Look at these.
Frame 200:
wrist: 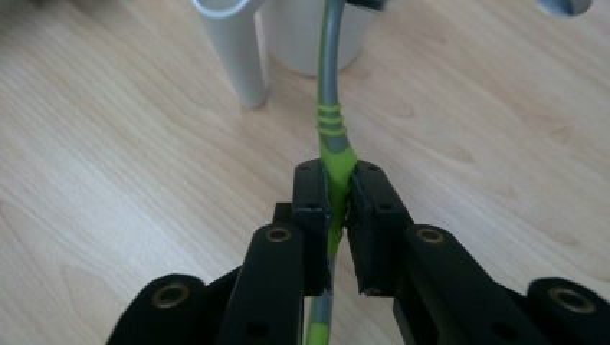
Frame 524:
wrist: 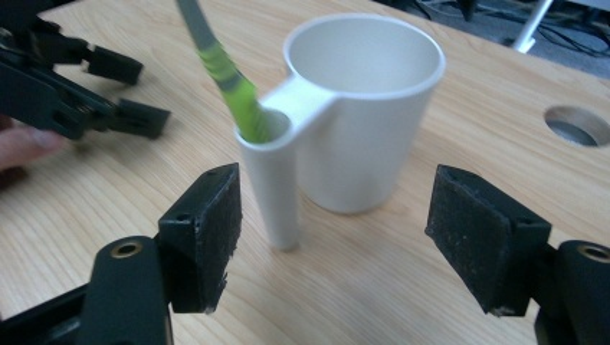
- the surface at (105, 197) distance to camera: 9 inches
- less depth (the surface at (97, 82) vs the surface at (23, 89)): the surface at (23, 89)
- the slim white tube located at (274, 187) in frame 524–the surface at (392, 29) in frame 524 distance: 4 inches
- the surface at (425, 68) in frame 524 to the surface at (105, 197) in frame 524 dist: 9 inches
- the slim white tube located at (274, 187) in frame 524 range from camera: 5 inches
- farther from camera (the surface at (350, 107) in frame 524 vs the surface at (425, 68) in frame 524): the surface at (425, 68) in frame 524
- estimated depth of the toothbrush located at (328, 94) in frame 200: 4 inches
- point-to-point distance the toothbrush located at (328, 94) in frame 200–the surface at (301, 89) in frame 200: 5 inches
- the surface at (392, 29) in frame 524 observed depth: 7 inches
